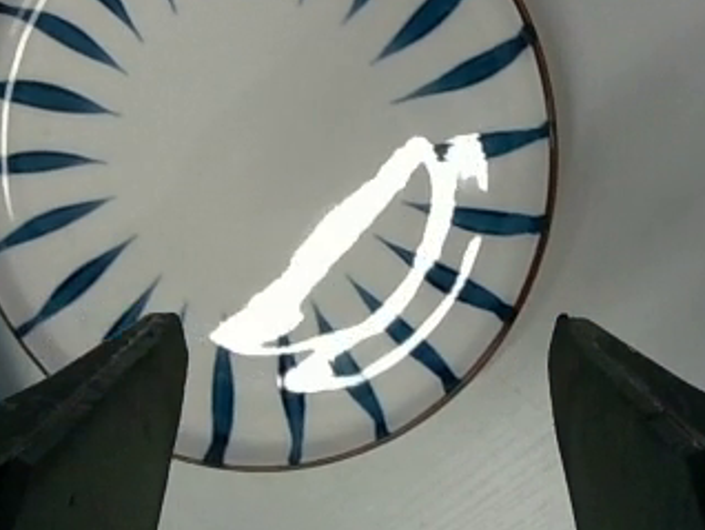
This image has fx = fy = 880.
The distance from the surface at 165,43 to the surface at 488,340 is 14.1 cm.
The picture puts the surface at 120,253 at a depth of 30.3 cm.
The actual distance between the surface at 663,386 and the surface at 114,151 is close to 22.9 cm.
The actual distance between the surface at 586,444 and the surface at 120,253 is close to 21.2 cm.
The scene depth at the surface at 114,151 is 29.5 cm.
